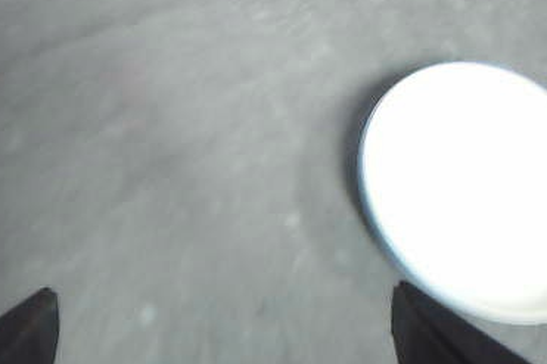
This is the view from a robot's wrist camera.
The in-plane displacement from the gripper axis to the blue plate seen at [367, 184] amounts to 101 millimetres to the right and 128 millimetres down.
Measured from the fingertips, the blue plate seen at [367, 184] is 379 millimetres away.
